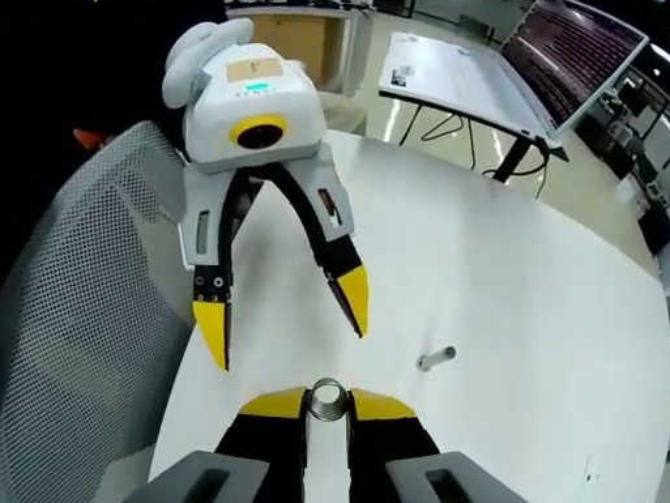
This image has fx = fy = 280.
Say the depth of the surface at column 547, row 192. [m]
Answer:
The depth is 1.707 meters.
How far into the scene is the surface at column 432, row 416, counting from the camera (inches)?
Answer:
8.9 inches, roughly.
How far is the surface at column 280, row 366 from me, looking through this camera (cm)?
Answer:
The camera is 24.2 centimeters from the surface at column 280, row 366.
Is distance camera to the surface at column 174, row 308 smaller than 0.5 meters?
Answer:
yep
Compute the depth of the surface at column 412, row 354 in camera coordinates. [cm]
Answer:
It's 26.0 centimeters away.
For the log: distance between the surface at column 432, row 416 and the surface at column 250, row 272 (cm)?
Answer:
24.5 centimeters or so.
